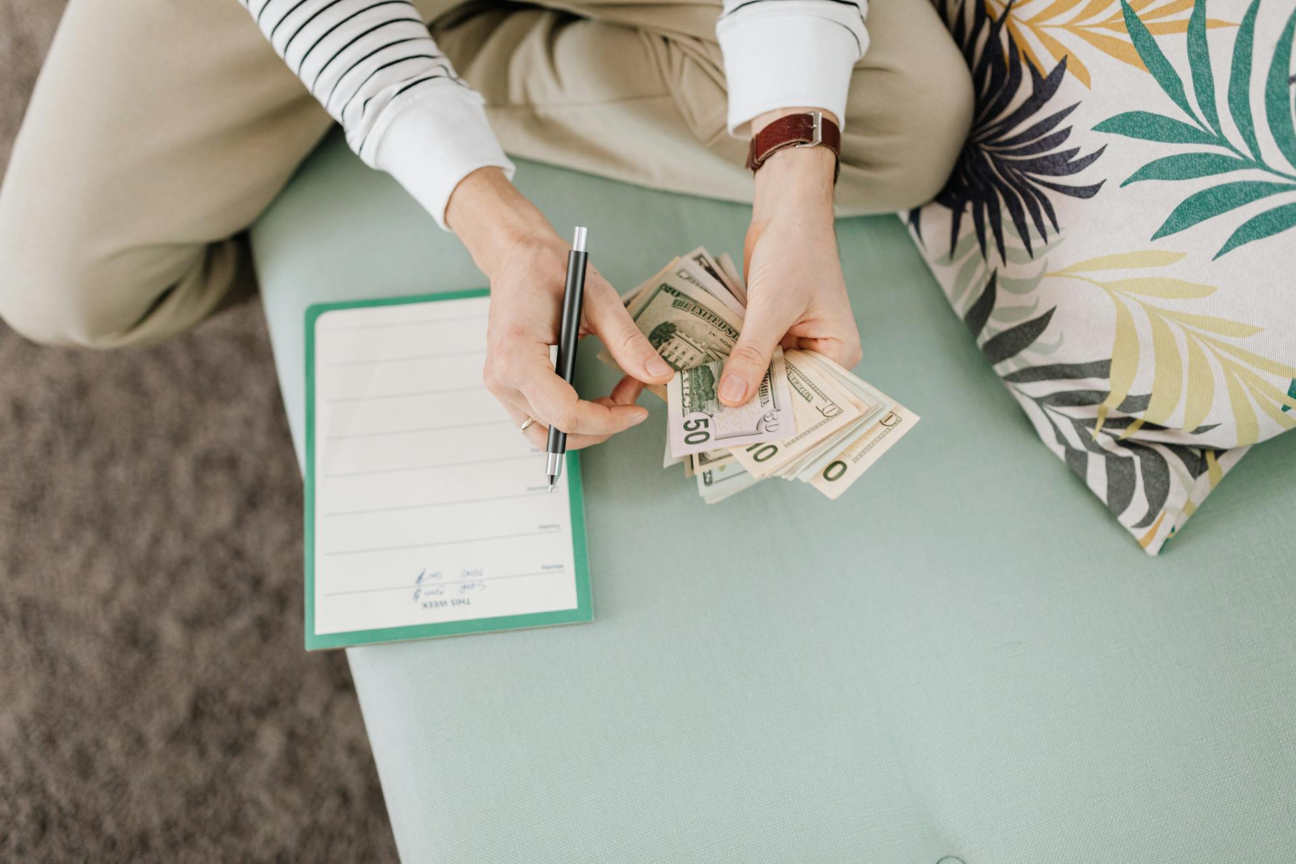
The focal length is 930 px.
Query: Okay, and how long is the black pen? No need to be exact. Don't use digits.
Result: One hundred thirty-eight millimetres.
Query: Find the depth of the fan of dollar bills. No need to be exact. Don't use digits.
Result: Four hundred eighty-eight millimetres.
